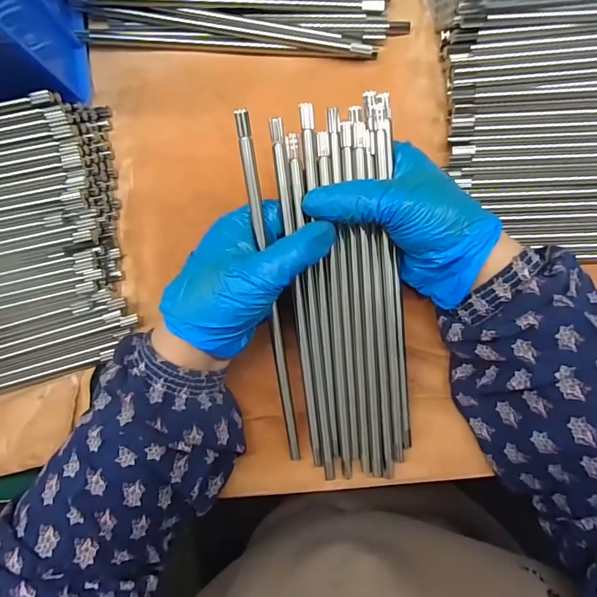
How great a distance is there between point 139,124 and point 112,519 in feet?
0.925

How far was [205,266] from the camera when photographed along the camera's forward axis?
241 millimetres

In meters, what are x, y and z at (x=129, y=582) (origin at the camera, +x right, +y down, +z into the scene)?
(-0.107, 0.180, 0.265)

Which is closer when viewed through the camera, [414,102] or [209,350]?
[209,350]

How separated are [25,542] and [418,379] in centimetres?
27.0

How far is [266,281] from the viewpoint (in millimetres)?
228

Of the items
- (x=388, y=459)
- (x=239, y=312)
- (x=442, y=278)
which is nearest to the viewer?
(x=239, y=312)

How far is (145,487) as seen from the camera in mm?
259

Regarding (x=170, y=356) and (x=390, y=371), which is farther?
(x=390, y=371)

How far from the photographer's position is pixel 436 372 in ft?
0.993

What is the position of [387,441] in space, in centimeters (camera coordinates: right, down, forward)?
(6.3, 10.2, 29.7)

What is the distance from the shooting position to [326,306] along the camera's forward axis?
0.274 meters

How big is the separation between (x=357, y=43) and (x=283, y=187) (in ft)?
0.481

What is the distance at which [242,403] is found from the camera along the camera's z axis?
31.3cm

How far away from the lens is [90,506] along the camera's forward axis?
9.85 inches

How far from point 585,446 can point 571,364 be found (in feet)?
0.166

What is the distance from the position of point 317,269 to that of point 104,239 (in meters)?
0.175

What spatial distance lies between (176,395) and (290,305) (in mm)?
89

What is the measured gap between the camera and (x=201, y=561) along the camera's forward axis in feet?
1.693

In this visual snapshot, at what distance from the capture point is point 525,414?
26.3cm

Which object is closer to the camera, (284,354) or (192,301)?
(192,301)

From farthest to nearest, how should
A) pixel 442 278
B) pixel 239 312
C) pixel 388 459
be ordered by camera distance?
pixel 388 459 > pixel 442 278 > pixel 239 312

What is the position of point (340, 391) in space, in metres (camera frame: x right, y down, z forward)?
(0.029, 0.064, 0.291)
